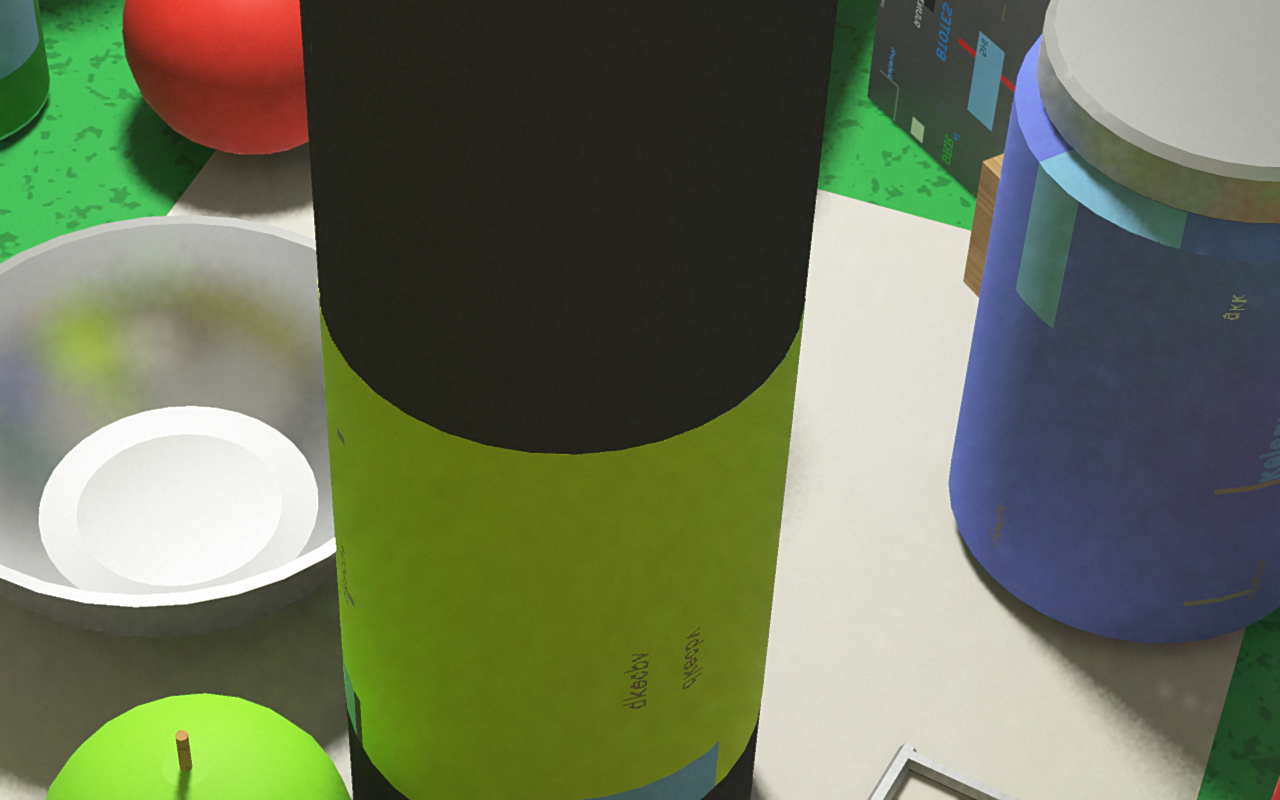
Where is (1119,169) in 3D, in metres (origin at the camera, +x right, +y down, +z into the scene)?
(0.096, -0.046, 0.549)

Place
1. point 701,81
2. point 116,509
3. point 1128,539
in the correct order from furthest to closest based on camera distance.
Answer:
1. point 116,509
2. point 1128,539
3. point 701,81

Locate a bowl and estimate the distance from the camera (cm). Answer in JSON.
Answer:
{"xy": [163, 426], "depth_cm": 67.3}

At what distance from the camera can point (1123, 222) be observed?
552 millimetres

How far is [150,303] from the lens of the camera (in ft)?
2.216

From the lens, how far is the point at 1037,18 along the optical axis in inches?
27.22

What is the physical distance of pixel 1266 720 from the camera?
627 millimetres

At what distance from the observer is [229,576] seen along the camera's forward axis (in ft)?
2.100

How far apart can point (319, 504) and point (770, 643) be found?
11.3 centimetres

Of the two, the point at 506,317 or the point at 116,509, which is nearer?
the point at 506,317

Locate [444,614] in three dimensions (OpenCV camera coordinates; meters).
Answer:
(-0.036, 0.039, 0.503)

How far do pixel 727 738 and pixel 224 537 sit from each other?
6.12 inches

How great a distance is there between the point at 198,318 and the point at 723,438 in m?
0.236

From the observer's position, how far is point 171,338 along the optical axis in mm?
678

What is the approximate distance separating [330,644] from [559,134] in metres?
0.246

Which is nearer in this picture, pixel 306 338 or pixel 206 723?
pixel 206 723

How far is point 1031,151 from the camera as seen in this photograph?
1.863ft

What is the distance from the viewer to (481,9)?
1.335ft
